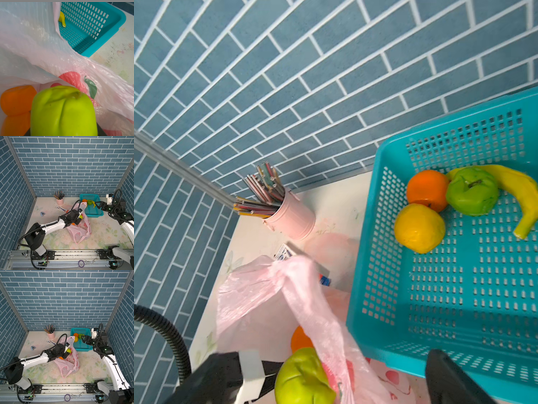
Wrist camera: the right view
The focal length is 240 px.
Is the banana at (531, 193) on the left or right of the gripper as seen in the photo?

That's right.

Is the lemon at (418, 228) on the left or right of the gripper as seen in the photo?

That's right.

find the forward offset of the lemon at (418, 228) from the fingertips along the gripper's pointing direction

The lemon at (418, 228): 0.270 m.

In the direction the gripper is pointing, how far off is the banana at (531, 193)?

The banana at (531, 193) is 0.260 m ahead.

